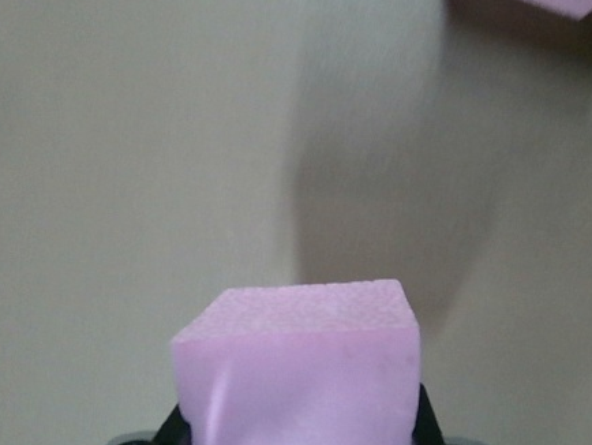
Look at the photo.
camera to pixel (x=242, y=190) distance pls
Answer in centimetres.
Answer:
23.2 cm
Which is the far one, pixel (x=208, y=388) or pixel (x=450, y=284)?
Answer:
pixel (x=450, y=284)
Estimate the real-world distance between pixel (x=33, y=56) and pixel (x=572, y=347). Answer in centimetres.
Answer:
26.5 cm
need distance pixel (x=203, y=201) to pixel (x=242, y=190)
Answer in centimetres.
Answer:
1.8 cm
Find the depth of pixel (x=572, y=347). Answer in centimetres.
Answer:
21.4 cm
